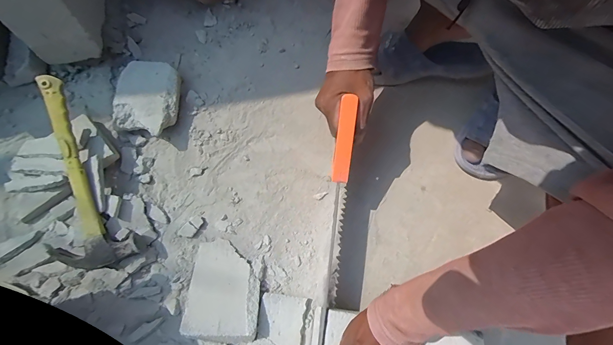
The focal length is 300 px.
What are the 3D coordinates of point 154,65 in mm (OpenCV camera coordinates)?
(-272, -192, 535)

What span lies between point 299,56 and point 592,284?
0.56m

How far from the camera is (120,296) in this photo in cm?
41.7

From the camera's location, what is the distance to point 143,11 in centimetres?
61.8

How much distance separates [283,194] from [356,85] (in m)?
0.22

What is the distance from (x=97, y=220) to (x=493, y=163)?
0.53 metres

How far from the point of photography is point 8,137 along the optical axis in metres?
0.51

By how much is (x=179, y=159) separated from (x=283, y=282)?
0.27 meters

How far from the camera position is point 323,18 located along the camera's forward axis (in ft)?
2.09

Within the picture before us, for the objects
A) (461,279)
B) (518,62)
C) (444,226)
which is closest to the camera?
(461,279)

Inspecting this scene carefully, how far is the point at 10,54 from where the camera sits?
0.53 metres

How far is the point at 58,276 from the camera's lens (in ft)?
1.37

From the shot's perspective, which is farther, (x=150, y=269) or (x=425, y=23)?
(x=425, y=23)

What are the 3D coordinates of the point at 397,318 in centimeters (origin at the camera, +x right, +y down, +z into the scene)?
(9.1, 14.6, 29.9)

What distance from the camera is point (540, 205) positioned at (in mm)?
476

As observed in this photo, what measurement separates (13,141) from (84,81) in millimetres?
150

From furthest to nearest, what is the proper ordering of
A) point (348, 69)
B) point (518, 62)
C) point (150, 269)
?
point (150, 269)
point (348, 69)
point (518, 62)

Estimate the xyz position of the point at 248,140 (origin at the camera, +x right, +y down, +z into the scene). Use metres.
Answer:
(-0.105, -0.057, 0.540)

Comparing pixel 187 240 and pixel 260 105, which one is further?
pixel 260 105

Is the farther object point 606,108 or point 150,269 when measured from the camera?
point 150,269

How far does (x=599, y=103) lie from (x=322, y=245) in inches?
14.45

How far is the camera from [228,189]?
19.88 inches

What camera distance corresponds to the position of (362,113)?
1.316 ft
